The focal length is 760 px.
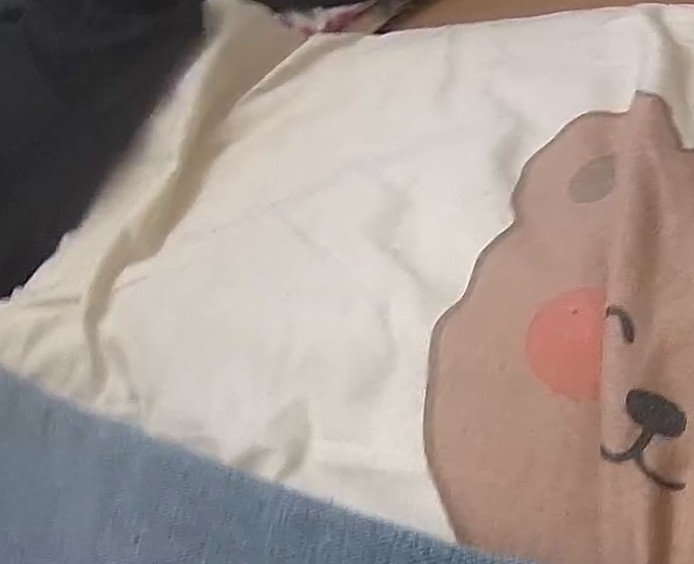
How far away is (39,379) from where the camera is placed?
1.094ft

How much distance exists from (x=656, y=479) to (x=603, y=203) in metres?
0.11

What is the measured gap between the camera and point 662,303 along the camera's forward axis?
0.20 m

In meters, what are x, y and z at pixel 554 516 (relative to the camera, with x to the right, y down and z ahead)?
(0.051, 0.058, 0.177)

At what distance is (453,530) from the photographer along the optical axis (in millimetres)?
188

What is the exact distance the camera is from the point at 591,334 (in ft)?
0.69

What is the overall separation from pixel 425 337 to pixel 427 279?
26 mm

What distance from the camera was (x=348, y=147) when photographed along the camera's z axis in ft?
1.12

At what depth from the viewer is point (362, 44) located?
417 mm

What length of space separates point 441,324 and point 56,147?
0.27 meters

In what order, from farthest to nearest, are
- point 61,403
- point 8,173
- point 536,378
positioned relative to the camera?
1. point 8,173
2. point 61,403
3. point 536,378

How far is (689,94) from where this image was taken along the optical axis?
26.8 centimetres

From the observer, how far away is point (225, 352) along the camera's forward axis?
0.28 m

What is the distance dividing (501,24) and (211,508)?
0.28 metres

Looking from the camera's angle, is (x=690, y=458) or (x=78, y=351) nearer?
(x=690, y=458)

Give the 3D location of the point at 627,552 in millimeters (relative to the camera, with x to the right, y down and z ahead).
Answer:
(64, 62, 159)

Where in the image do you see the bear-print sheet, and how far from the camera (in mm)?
(338, 210), 312 mm

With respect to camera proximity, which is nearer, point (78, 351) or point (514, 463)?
point (514, 463)
